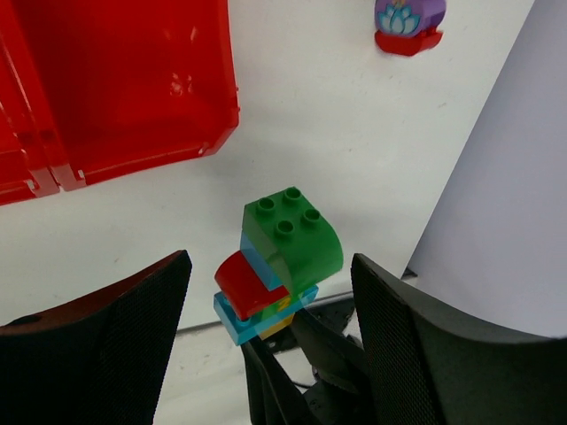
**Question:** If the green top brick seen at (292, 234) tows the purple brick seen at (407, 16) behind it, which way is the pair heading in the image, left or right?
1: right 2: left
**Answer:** 2: left

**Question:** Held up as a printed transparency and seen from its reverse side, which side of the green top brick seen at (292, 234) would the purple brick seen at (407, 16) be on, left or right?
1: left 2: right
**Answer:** 1: left

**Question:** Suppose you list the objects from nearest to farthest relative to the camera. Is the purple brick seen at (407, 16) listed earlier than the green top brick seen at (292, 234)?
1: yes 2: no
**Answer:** 2: no

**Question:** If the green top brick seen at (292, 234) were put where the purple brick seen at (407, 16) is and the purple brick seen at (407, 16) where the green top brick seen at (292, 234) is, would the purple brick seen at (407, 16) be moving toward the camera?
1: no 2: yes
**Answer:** 2: yes

